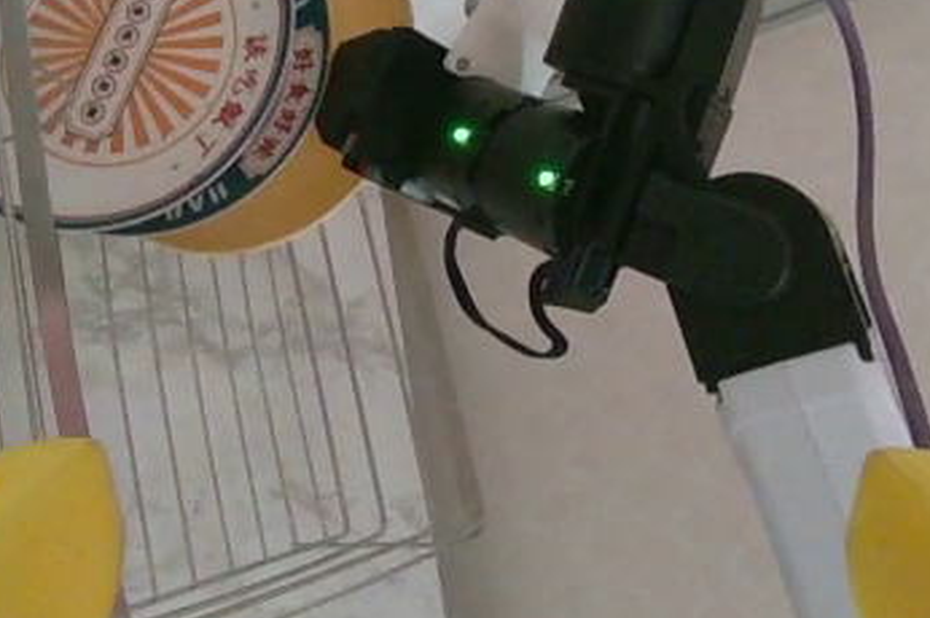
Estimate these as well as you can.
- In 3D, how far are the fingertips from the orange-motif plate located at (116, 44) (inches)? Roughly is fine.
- 17 inches
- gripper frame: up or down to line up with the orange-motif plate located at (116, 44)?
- down
